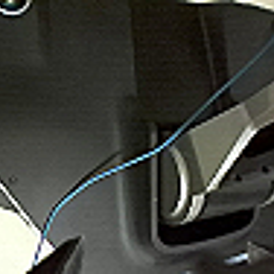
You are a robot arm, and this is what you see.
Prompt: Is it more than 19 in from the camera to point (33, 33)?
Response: no

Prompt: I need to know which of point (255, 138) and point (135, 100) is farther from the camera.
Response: The farther one is point (135, 100).

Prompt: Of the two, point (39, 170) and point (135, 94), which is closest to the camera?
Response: Point (39, 170) is in front.

